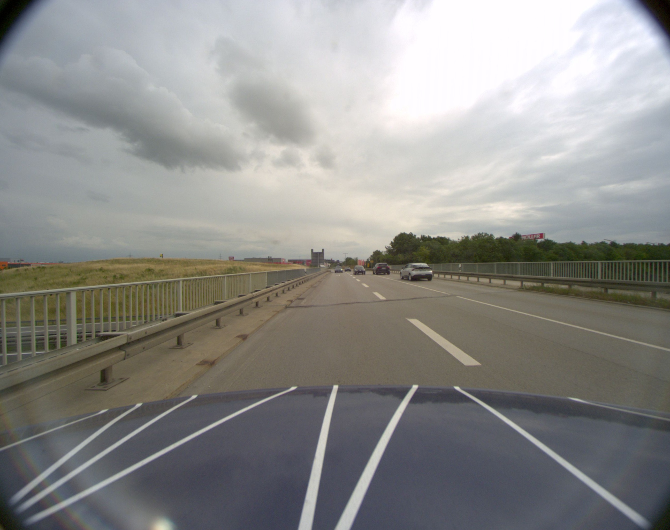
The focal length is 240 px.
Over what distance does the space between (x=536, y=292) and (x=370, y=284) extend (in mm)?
9946

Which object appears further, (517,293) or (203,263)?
(203,263)

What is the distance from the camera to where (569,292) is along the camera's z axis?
968 centimetres

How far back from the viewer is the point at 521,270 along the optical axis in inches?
638

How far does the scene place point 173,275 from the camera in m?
61.0

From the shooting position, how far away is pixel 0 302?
140ft

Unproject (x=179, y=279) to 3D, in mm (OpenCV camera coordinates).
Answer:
(-38799, 2957, 58306)

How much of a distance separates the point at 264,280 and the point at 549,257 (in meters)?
89.7

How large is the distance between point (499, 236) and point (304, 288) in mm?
79334

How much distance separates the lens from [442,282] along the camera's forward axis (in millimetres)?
17264

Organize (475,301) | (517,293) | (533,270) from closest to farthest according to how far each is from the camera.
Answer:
(475,301) → (517,293) → (533,270)

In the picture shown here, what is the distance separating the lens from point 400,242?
7919 centimetres

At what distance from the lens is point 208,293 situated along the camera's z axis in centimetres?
680

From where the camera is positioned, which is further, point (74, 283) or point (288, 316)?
point (74, 283)

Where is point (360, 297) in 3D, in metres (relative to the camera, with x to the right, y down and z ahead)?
(1.18, 1.47, 11.43)

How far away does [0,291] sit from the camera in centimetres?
4699

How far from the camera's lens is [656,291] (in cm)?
711

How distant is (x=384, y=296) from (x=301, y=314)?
194 inches

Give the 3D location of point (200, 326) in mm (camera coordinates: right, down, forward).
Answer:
(-2514, 1097, 4357)

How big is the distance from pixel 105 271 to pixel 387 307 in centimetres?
8070

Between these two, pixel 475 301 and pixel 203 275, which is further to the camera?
pixel 203 275

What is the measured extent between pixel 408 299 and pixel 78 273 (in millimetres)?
83946

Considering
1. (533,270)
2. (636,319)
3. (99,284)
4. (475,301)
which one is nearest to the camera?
(636,319)
